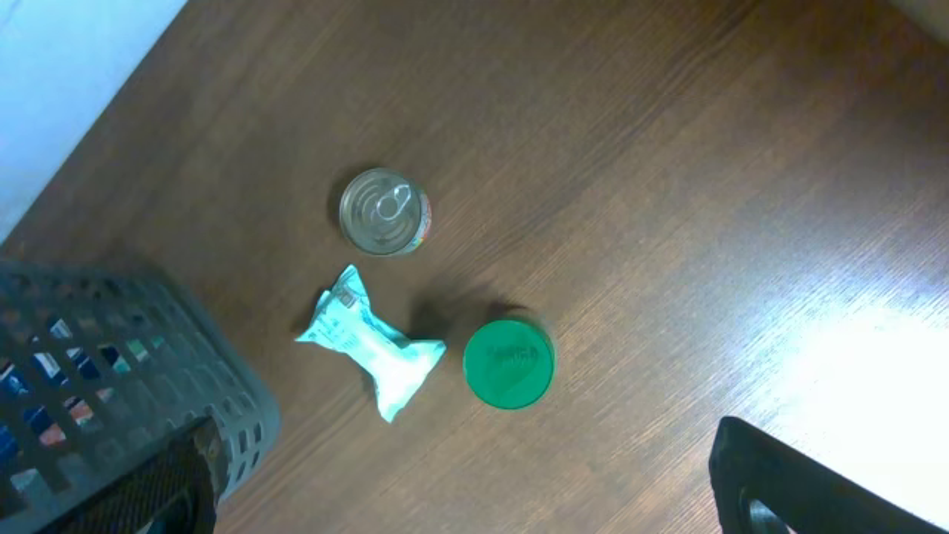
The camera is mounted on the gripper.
**What is the projected distance from the fingertips to the green-lidded jar near <512, 349> along the approach direction, in cm?**
21.8 cm.

**Please say whether the green-lidded jar near <512, 349> lies to the right of the robot's hand. (yes/no)**
Yes.

